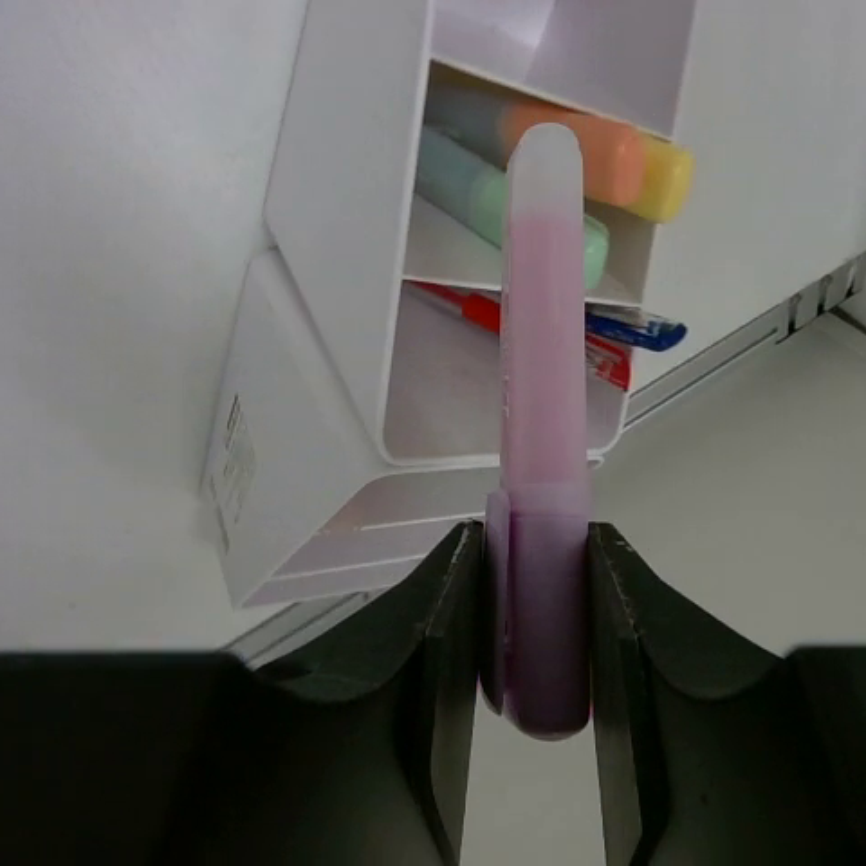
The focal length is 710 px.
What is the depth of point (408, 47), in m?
0.179
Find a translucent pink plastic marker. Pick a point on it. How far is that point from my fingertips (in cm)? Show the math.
Where the fingertips would meet: at (531, 529), depth ≈ 14.9 cm
Translucent pink plastic marker: at (534, 672), depth ≈ 12.0 cm
Ahead = object depth - fingertip depth = 12.0 - 14.9 = -2.9 cm
Right of the fingertips ≈ 0.1 cm
Down from the fingertips ≈ 2.0 cm
Straight-line distance = √(ahead² + right² + down²) = √((-2.9)² + 0.1² + 2.0²) = 3.5 cm
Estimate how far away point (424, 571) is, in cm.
10.9
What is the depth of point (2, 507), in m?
0.304
